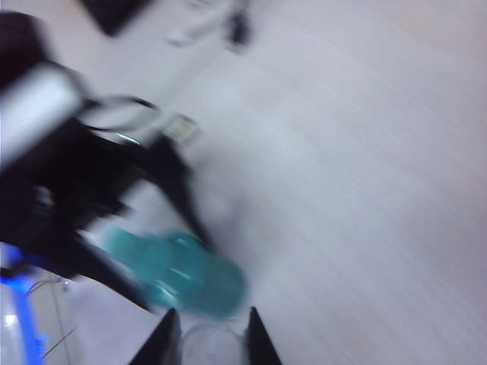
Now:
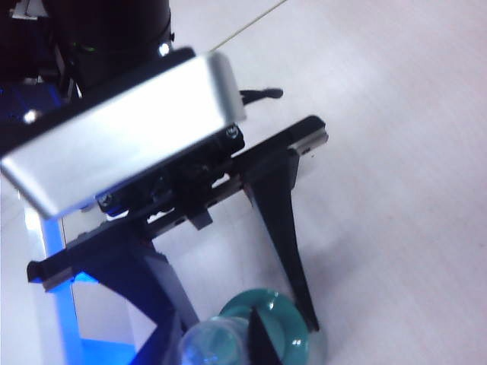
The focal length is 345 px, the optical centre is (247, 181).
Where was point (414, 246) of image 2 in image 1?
[298, 247]
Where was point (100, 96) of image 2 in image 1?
moved
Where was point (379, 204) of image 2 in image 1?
[271, 219]
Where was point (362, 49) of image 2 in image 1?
[249, 100]
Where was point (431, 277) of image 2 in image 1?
[312, 269]
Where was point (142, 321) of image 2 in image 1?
[94, 364]
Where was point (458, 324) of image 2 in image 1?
[335, 303]
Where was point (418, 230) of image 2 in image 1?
[300, 233]
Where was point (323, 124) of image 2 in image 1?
moved
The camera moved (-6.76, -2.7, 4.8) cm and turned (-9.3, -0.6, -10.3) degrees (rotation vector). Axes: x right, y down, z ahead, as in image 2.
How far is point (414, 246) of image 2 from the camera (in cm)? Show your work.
In image 1: (298, 247)
Lens distortion: small
With the camera's turn undone = (298, 247) rotated by (9.3, 0.6, 10.3) degrees = (293, 199)
Shift in x = 293 - 414 = -121 px
Pixels from centre = 293 - 247 = 46 px
Depth = (focal length * move right - pixels from centre * move ahead) / shift = (345 * (-6.76) - 46 * 4.8) / (-121) = (-2332.2 - 220.8) / (-121) = -2553 / (-121) = 21.1 cm
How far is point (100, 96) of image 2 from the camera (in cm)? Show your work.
In image 1: it moved, so can't triangulate
Estimated depth ≈ 9.2 cm
